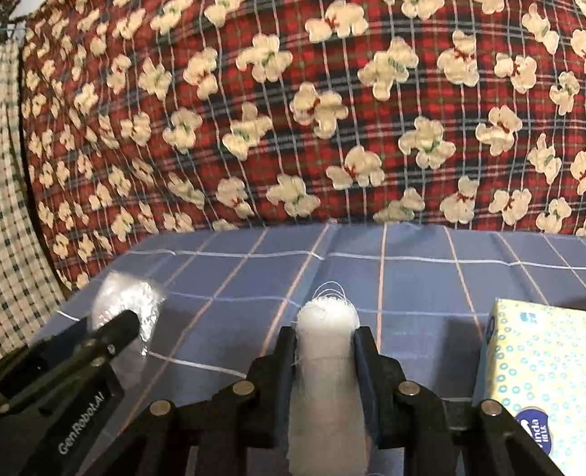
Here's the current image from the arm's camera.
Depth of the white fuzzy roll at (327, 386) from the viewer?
9.2 centimeters

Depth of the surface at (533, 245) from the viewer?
28.4 centimeters

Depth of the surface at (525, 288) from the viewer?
21.7 centimeters

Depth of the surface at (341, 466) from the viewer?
7.9 centimeters

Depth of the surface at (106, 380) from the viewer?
7.9 centimeters

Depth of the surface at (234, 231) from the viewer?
45.5 centimeters

